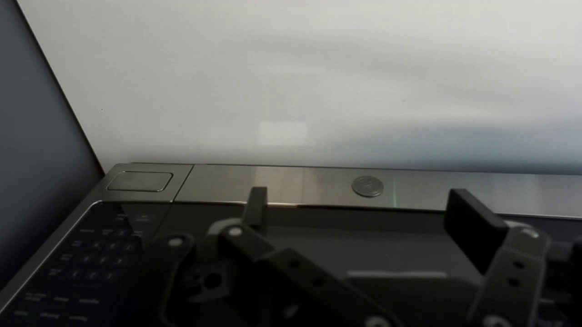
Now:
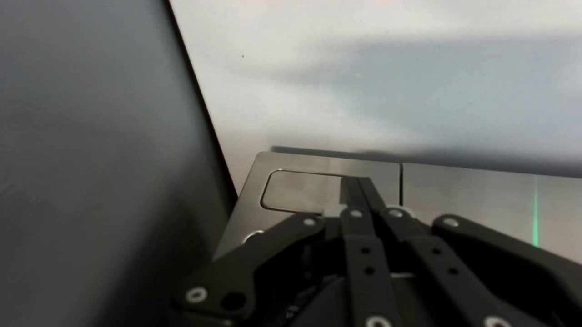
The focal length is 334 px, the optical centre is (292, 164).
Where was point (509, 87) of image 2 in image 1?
[233, 121]
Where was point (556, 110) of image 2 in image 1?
[260, 132]
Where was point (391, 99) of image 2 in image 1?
[183, 130]
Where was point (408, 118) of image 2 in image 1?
[196, 140]
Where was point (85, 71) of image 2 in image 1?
[4, 118]
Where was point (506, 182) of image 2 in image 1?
[243, 170]
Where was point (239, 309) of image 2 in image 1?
on the gripper
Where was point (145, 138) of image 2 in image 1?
[42, 155]
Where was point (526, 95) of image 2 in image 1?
[243, 125]
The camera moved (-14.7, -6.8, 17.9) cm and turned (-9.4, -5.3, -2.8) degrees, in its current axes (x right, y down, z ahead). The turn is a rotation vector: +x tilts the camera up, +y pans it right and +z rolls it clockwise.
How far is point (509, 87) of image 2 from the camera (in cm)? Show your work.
In image 1: (233, 121)
Lens distortion: small
With the camera's turn undone = (233, 121) rotated by (9.4, 5.3, 2.8) degrees = (267, 62)
Shift in x = 267 - 509 = -242 px
Pixels from centre = 267 - 292 = -25 px
Depth = (focal length × move right - pixels from centre × move ahead) / shift = (334 × (-14.7) - (-25) × 17.9) / (-242) = (-4909.8 - (-447.5)) / (-242) = -4462.3 / (-242) = 18.4 cm
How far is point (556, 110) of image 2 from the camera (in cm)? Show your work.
In image 1: (260, 132)
Lens distortion: small
With the camera's turn undone = (260, 132) rotated by (9.4, 5.3, 2.8) degrees = (294, 75)
Shift in x = 294 - 556 = -262 px
Pixels from centre = 294 - 292 = 2 px
Depth = (focal length × move right - pixels from centre × move ahead) / shift = (334 × (-14.7) - 2 × 17.9) / (-262) = (-4909.8 - 35.8) / (-262) = -4945.6 / (-262) = 18.9 cm
